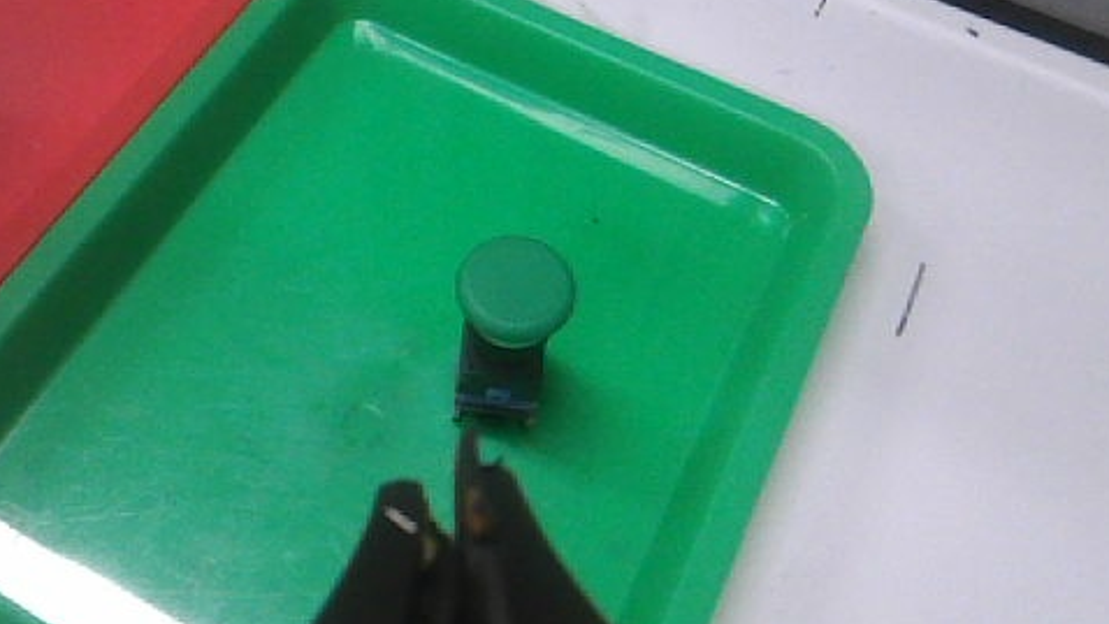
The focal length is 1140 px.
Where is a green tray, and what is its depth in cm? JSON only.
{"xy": [277, 328], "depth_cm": 42.5}
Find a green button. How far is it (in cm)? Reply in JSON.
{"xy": [511, 316], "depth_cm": 35.0}
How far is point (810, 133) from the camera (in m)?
0.46
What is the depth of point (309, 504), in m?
0.39
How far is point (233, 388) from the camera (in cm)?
41.1
